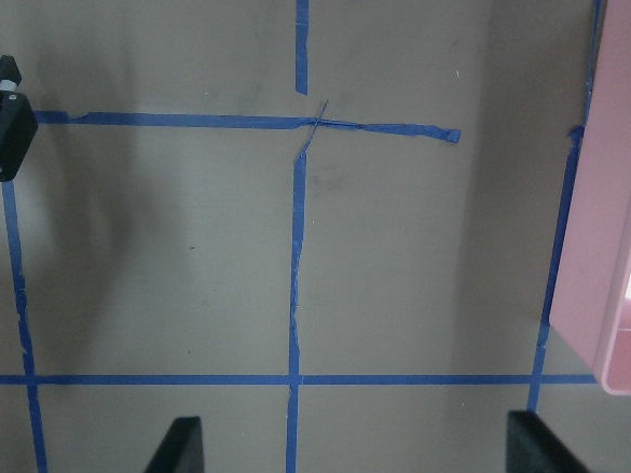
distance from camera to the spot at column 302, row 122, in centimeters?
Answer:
41.8 cm.
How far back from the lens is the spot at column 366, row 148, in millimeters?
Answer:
426 mm.
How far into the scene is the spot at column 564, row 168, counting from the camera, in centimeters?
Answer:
43.9 cm.
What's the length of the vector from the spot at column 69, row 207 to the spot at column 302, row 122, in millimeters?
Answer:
212 mm.
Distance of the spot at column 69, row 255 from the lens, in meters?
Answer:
0.438 m.
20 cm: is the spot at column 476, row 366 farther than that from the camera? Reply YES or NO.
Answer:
YES.
